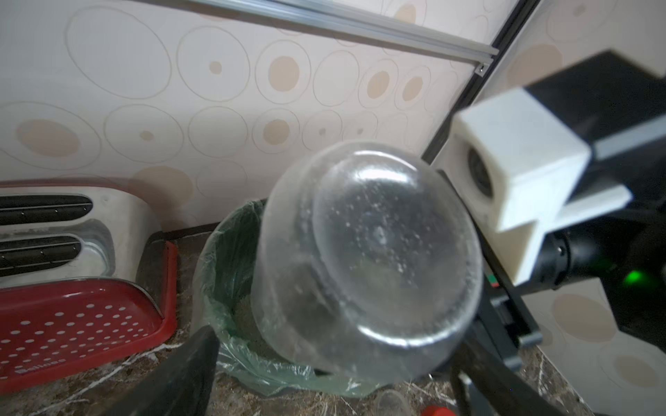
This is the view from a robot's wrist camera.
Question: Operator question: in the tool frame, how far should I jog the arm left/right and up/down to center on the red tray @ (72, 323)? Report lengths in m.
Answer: 0.292 m left, 0.139 m down

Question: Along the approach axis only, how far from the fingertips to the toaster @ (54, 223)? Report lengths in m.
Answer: about 0.171 m

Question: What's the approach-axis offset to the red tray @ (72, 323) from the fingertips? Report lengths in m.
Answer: about 0.117 m

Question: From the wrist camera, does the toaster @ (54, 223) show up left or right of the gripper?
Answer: left

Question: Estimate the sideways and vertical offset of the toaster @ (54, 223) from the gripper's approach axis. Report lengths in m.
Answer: 0.321 m left, 0.049 m down

